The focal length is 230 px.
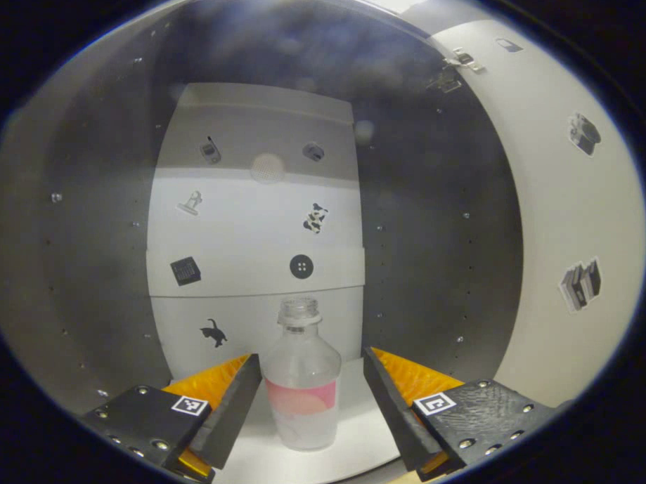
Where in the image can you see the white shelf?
[348, 442]

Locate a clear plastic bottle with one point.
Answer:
(301,378)

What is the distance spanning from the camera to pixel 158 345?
0.794 feet

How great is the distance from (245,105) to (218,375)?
463 millimetres

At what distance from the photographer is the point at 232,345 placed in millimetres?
305

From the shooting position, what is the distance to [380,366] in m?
0.119

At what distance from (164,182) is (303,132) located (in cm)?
27.2

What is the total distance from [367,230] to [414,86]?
0.992ft

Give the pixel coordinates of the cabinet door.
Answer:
(572, 216)

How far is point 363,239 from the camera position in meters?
0.412

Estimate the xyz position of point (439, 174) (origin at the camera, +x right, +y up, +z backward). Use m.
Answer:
(0.150, 0.097, -0.248)

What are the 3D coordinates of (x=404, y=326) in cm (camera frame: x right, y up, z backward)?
(12.4, -14.3, -30.2)

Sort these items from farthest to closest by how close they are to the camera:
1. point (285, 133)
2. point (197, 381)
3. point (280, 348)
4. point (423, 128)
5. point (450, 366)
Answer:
point (285, 133) > point (423, 128) > point (450, 366) > point (280, 348) > point (197, 381)

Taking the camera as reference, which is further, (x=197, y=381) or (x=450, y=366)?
(x=450, y=366)

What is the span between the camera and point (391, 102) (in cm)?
31.0

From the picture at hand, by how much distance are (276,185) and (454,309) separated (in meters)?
0.335

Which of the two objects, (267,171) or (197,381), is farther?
(267,171)

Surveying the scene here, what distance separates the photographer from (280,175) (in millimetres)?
362

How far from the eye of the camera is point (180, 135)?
0.286 metres

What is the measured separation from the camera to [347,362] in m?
0.372
